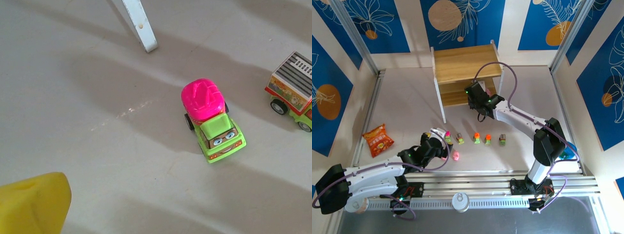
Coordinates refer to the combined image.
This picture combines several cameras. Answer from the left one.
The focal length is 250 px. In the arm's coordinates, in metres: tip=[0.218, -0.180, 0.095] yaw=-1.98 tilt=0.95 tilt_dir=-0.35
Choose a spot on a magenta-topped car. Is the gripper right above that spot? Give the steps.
Magenta-topped car: at (211, 120)
Going straight down, the gripper lands at: (204, 203)
Gap right in the image ≈ 0.007 m
Gap up in the image ≈ 0.046 m
Image right, in the arm's axes = (cos(yaw), sin(yaw)) = (cos(-1.98), sin(-1.98)) = (-0.398, -0.917)
Image up, in the arm's axes = (-sin(yaw), cos(yaw)) = (0.917, -0.398)
Move = gap right · image right + gap up · image up = 0.007 · (-0.398, -0.917) + 0.046 · (0.917, -0.398) = (0.039, -0.025) m
New position = tip + move = (0.218, -0.180) + (0.039, -0.025) = (0.257, -0.205) m
Distance to move = √(0.039² + (-0.025)²) = 0.046 m
Lined up (within 0.02 m)? 0.046 ≥ 0.02, so no
